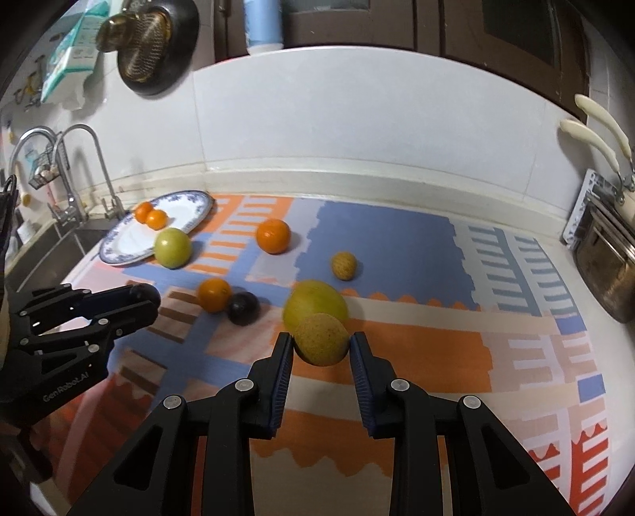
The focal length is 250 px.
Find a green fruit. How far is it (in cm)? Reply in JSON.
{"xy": [173, 246], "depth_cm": 23.8}
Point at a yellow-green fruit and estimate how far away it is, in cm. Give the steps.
Position in the image: (320, 335)
Opposite edges: (294, 339), (348, 339)
Apparent span = 348 - 294 = 54 px
Real span ≈ 2.5 cm
Distance from the camera = focal length · real span / apparent span = 250 · 2.5 / 54 = 11.6 cm
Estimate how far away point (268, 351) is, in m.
0.181
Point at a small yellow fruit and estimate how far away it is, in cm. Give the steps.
Position in the image: (345, 262)
Opposite edges: (344, 251), (344, 280)
Apparent span = 280 - 251 = 29 px
Real span ≈ 2.7 cm
Distance from the camera = focal length · real span / apparent span = 250 · 2.7 / 29 = 23.3 cm
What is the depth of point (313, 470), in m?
0.114
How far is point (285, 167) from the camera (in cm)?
37.6
